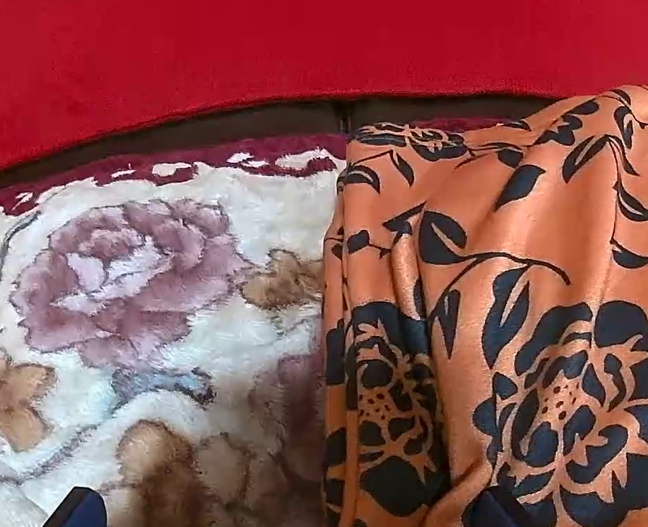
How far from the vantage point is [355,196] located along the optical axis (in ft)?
0.659

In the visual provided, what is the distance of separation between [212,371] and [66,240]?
0.148 meters

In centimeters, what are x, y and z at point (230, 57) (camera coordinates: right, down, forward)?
(-8.1, -19.7, 37.0)

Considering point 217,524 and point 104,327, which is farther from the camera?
point 104,327

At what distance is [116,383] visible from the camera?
0.573 feet

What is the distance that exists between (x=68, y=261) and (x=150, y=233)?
0.054 meters

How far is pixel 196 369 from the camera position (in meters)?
0.184

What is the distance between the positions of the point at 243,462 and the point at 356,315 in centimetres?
7.2

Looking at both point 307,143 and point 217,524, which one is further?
point 307,143

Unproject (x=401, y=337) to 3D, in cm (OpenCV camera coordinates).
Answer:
(2.6, 2.3, 14.0)

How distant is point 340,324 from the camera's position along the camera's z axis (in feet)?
0.520

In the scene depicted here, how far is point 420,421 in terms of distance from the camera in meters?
0.116

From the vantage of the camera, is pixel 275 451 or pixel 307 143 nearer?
pixel 275 451

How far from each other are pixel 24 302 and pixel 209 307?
11.5 cm

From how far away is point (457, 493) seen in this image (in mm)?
97

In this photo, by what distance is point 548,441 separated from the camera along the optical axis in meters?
0.100

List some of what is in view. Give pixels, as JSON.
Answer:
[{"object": "folded orange floral garment", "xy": [571, 332]}]

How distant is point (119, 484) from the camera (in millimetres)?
139
